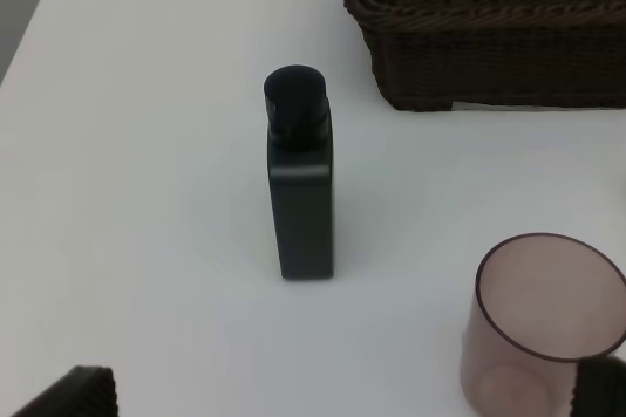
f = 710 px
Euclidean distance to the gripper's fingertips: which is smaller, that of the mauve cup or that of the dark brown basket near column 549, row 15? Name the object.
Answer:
mauve cup
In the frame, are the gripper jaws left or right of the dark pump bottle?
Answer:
right
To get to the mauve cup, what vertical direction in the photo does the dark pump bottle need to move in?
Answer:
down
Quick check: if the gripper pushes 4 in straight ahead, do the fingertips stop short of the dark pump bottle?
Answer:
Yep
